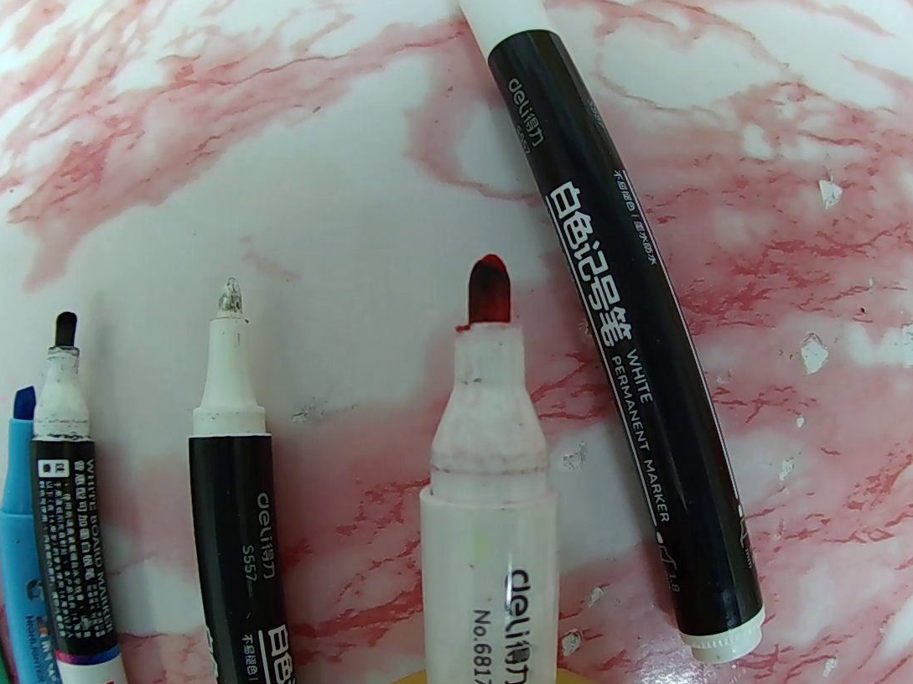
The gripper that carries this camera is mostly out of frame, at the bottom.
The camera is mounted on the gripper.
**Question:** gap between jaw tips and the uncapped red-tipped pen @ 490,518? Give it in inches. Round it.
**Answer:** roughly 2 inches

